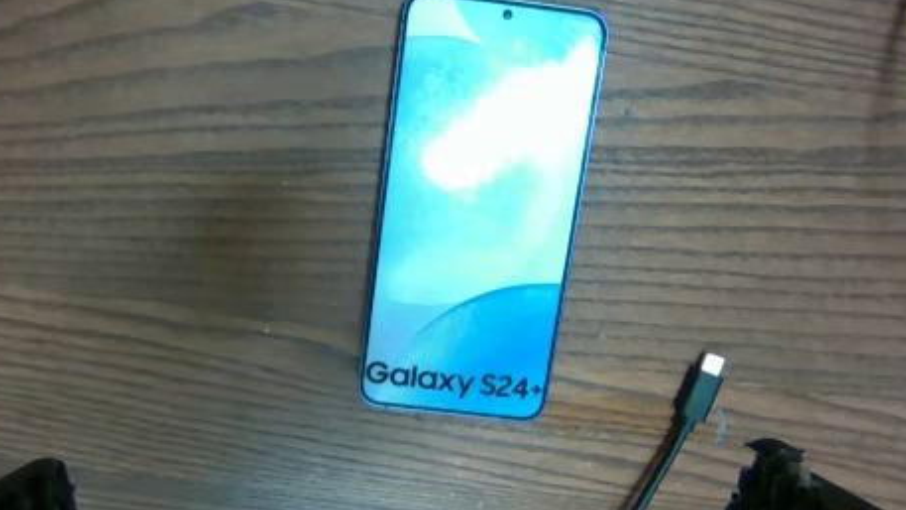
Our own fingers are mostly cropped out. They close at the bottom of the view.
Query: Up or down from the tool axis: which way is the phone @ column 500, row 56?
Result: Up
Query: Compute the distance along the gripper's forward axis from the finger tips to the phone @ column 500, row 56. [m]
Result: 0.173 m
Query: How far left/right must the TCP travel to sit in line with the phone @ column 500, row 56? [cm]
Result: Right: 4.2 cm
